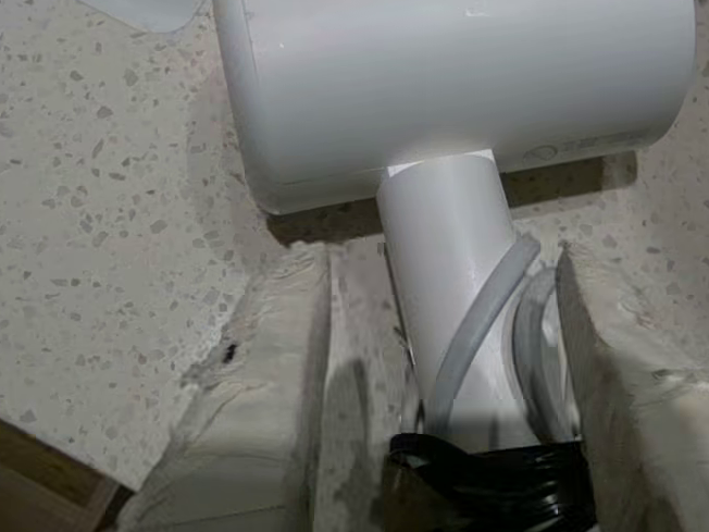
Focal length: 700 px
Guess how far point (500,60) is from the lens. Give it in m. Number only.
0.179
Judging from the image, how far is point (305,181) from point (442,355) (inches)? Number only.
2.3
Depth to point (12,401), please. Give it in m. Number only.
0.209
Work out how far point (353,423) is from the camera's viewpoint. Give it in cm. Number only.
21.2
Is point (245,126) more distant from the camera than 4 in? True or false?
True.
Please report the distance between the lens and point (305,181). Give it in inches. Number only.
7.3
